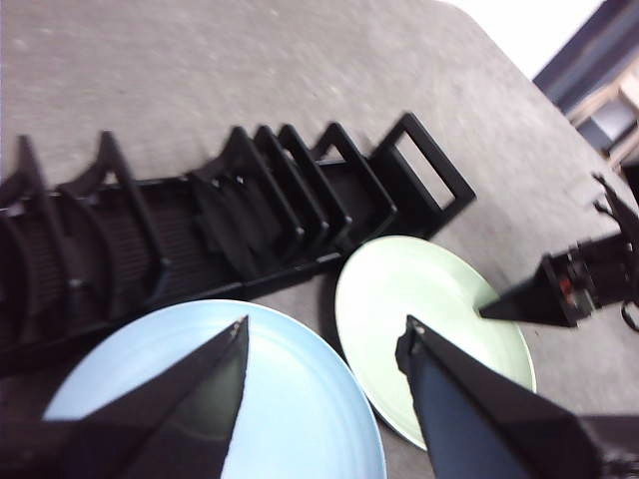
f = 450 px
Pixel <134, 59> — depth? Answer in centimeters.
The depth is 44.9cm.
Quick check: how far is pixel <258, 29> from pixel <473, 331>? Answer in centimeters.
Approximately 44.7cm.
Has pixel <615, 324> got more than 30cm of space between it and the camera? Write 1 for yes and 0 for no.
1
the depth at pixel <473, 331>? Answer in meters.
That's 0.438m.
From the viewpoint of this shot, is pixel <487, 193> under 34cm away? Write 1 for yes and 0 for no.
0
